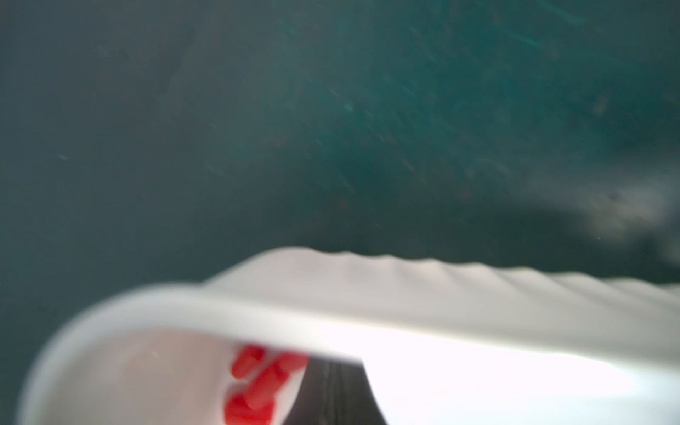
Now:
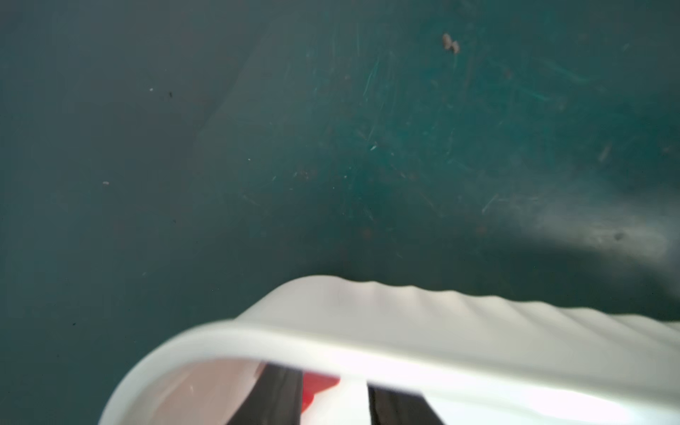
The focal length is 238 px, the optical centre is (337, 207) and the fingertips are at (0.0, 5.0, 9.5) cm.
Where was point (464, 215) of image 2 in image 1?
[448, 180]
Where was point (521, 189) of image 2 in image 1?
[509, 149]
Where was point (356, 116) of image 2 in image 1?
[329, 72]
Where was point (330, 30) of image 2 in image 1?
out of view
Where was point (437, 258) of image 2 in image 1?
[420, 226]
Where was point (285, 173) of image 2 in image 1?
[254, 141]
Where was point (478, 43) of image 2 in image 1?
out of view
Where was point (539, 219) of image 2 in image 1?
[528, 181]
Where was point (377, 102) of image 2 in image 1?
[351, 56]
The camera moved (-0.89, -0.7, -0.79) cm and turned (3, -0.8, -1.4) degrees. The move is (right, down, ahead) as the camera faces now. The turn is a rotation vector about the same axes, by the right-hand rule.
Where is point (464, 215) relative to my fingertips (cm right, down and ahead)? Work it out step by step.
Same point in image 1: (448, 180)
Lens distortion: small, but non-square pixels can throw off triangulation
Depth ~ 9.7 cm
Right of the camera = (x - centre x) * depth / focal length = (464 - 337) * 9.7 / 238 = 5.2 cm
Down from the camera = (y - centre y) * depth / focal length = (215 - 207) * 9.7 / 238 = 0.3 cm
From the fingertips = (right, down, depth) - fingertips = (5.2, 0.3, 9.7) - (0.0, 5.0, 9.5) = (5.2, -4.7, 0.2) cm
If I closed now, would that point be between the fingertips? no
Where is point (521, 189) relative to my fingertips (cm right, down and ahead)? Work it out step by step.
Same point in image 1: (509, 149)
Lens distortion: small
With the camera's turn undone = (509, 149) rotated by (-3, 0.8, 1.4) degrees = (513, 166)
Shift in y = 166 - 189 = -23 px
Pixels from centre = 166 - 207 = -41 px
Depth = (focal length * move down - pixels from centre * move ahead) / shift = (238 * (-0.7) - (-41) * (-0.79)) / (-23) = (-166.6 - 32.39) / (-23) = -198.99 / (-23) = 8.7 cm
Right of the camera = (x - centre x) * depth / focal length = (521 - 337) * 8.7 / 238 = 6.7 cm
Down from the camera = (y - centre y) * depth / focal length = (189 - 207) * 8.7 / 238 = -0.7 cm
From the fingertips = (right, down, depth) - fingertips = (6.7, -0.7, 8.7) - (0.0, 5.0, 9.5) = (6.7, -5.7, -0.8) cm
If I closed now, would that point be between the fingertips? no
